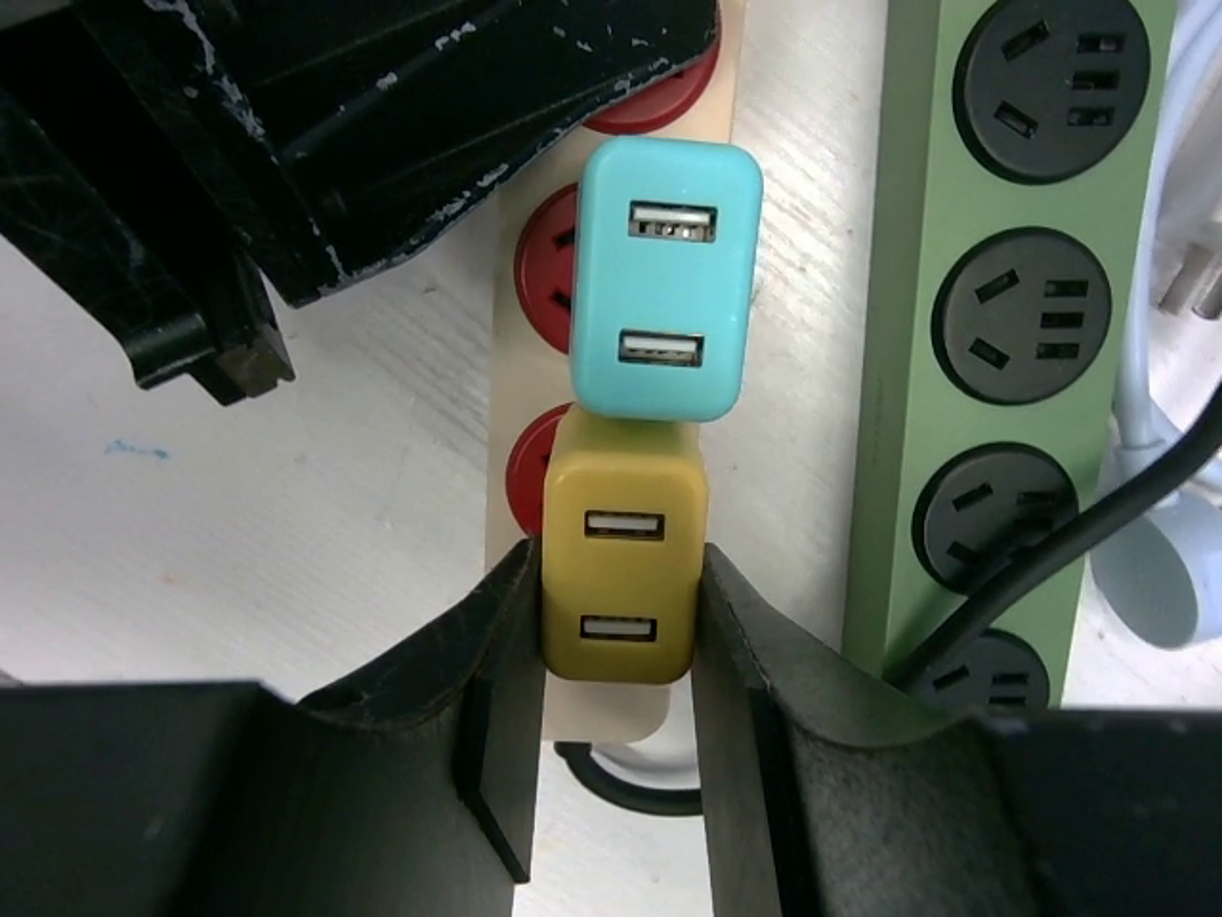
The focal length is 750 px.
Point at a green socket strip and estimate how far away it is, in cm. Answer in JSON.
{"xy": [944, 199], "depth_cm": 15.1}
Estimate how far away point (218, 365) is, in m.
0.098
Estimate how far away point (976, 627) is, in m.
0.165
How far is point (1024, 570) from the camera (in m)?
0.160
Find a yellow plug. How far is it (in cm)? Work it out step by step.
Pixel: (625, 488)
Endpoints: (543, 540), (703, 551)
Apparent span = sqrt((703 - 543)**2 + (551 - 540)**2) = 160 px
Real span ~ 2.6 cm
Depth = focal length * real span / apparent span = 750 * 2.6 / 160 = 12.2 cm
